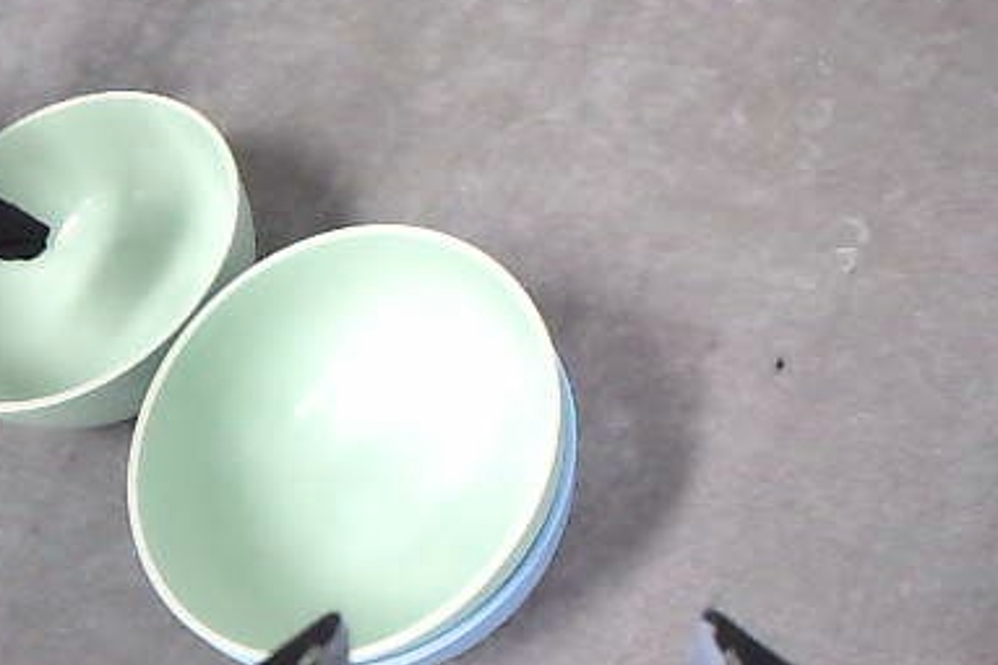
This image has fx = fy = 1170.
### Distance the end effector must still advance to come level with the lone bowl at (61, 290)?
33.2 centimetres in the pointing direction.

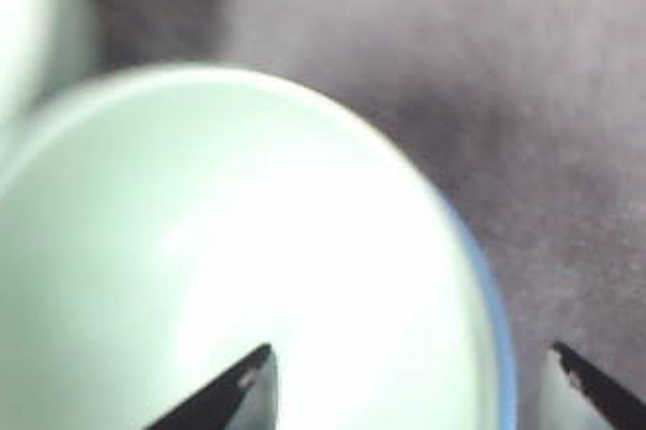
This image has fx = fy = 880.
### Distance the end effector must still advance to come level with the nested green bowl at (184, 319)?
9.6 centimetres in the pointing direction.

